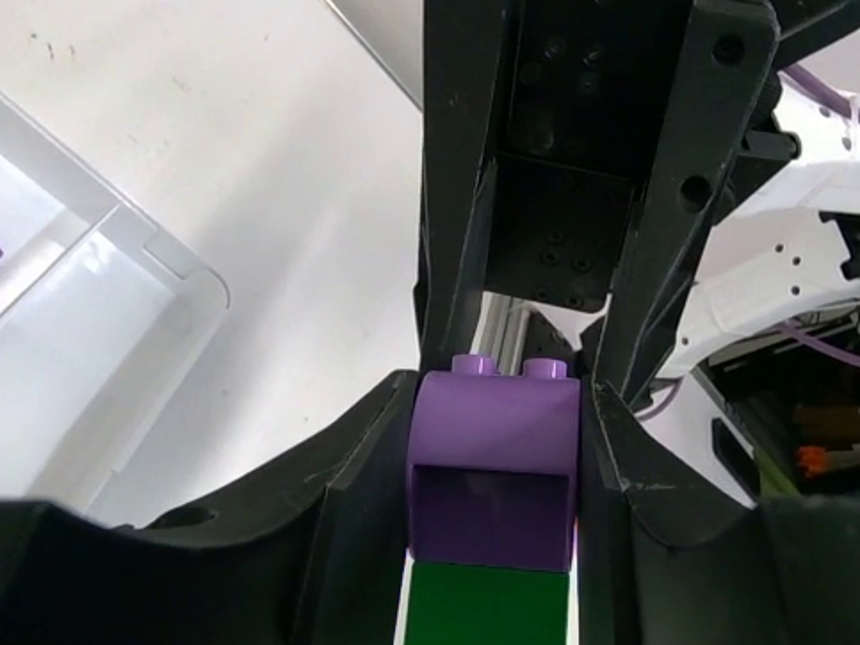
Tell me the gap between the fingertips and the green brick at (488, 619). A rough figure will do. 4 cm
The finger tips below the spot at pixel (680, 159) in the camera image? yes
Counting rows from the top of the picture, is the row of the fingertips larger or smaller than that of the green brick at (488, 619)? smaller
